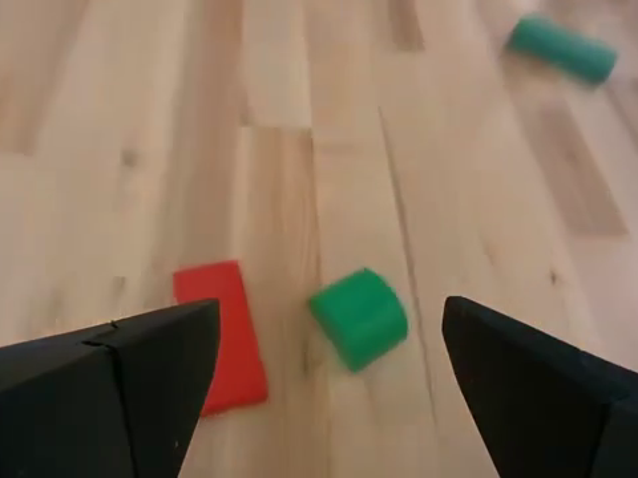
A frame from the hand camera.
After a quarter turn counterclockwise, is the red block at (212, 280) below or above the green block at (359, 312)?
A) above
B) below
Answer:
B) below
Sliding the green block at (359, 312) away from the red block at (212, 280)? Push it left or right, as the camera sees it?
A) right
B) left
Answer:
A) right
